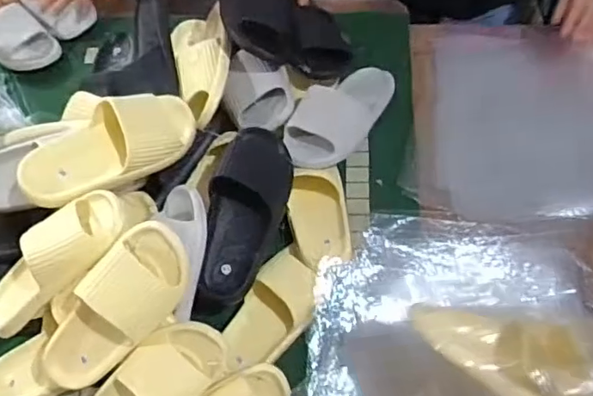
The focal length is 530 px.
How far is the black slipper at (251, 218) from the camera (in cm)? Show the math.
Edge pixels: (264, 129), (218, 309)
Actual size across the line of sight: about 26.8 cm
Apparent size = sqrt((264 - 218)^2 + (309 - 129)^2) = 186 px
Distance = focal length * actual size / apparent size = 530 * 26.8 / 186 = 76.4 cm
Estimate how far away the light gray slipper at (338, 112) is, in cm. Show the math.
Edge pixels: (370, 66), (302, 168)
Actual size across the line of sight: about 20.1 cm
Apparent size = sqrt((370 - 302)^2 + (168 - 66)^2) = 123 px
Distance = focal length * actual size / apparent size = 530 * 20.1 / 123 = 86.6 cm
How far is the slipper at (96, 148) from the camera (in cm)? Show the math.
Edge pixels: (16, 176), (194, 115)
Actual size across the line of sight: about 26.8 cm
Apparent size = sqrt((194 - 16)^2 + (176 - 115)^2) = 188 px
Distance = focal length * actual size / apparent size = 530 * 26.8 / 188 = 75.6 cm
